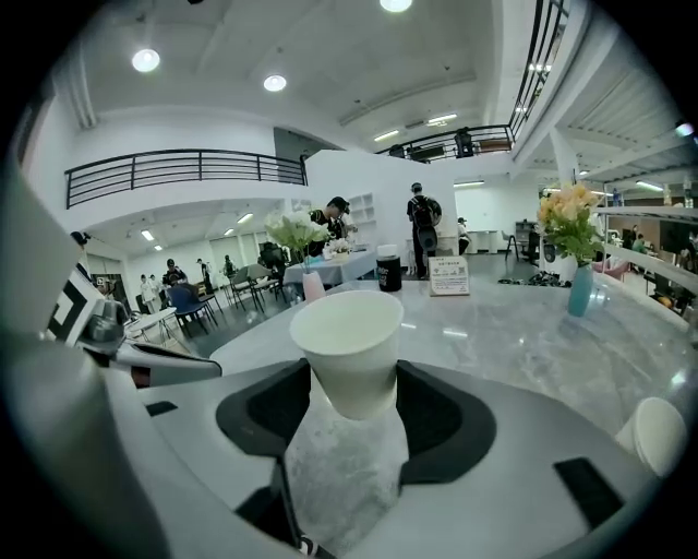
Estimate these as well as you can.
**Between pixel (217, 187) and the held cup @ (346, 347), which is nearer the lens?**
the held cup @ (346, 347)

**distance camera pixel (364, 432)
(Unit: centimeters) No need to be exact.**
about 15 centimeters

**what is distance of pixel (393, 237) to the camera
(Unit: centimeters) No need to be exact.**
about 354 centimeters

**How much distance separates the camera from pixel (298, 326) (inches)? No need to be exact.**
about 3 inches

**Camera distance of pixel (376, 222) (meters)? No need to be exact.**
about 3.63 meters

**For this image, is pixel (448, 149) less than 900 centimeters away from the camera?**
yes

